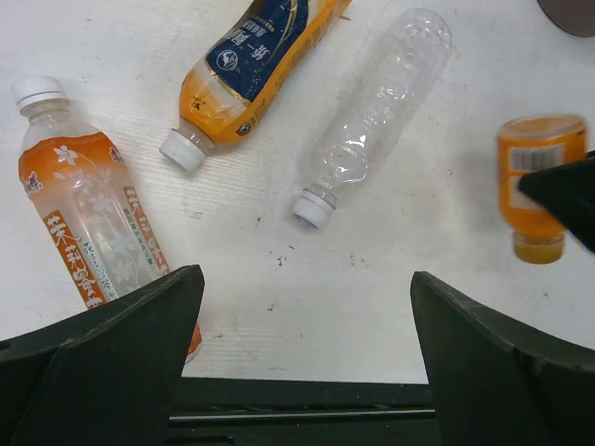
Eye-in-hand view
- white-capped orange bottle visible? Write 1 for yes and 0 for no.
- 1
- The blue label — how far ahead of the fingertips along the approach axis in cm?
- Along the tool axis, the blue label sits beyond the tool tip by 20.0cm.
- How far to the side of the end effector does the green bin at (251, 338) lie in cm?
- There isn't a green bin in this view.
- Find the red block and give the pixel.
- I can't tell, because I don't see any red block.
